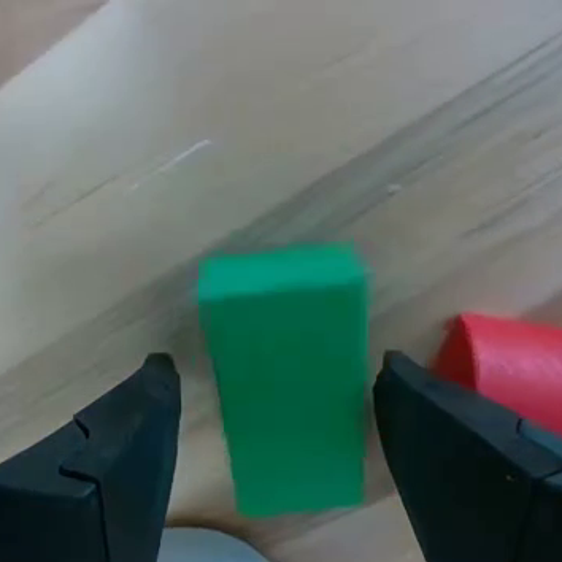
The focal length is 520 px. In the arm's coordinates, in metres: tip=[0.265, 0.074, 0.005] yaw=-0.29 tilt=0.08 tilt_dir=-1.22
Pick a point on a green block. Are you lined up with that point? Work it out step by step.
Green block: at (284, 296)
Going straight down, the gripper lands at: (276, 380)
Error right in the image ≈ -0.001 m
Error up in the image ≈ 0.025 m
Image right, in the arm's axes = (cos(yaw), sin(yaw)) = (cos(-0.29), sin(-0.29)) = (0.958, -0.286)
Image up, in the arm's axes = (-sin(yaw), cos(yaw)) = (0.286, 0.958)
Move = error right × image right + error up × image up = -0.001 × (0.958, -0.286) + 0.025 × (0.286, 0.958) = (0.006, 0.024) m
Goal = tip + move = (0.265, 0.074) + (0.006, 0.024) = (0.271, 0.098) m
Length of the move = √(0.006² + 0.024²) = 0.025 m
Lined up (within 0.02 m)? 0.025 ≥ 0.02, so no
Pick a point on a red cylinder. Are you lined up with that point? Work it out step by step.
Red cylinder: at (529, 364)
Going straight down, the gripper lands at: (276, 380)
Error right in the image ≈ 0.049 m
Error up in the image ≈ 0.008 m
Image right, in the arm's axes = (cos(yaw), sin(yaw)) = (cos(-0.29), sin(-0.29)) = (0.958, -0.286)
Image up, in the arm's axes = (-sin(yaw), cos(yaw)) = (0.286, 0.958)
Move = error right × image right + error up × image up = 0.049 × (0.958, -0.286) + 0.008 × (0.286, 0.958) = (0.049, -0.006) m
Goal = tip + move = (0.265, 0.074) + (0.049, -0.006) = (0.314, 0.068) m
Length of the move = √(0.049² + (-0.006)²) = 0.049 m
Lined up (within 0.02 m)? 0.049 ≥ 0.02, so no
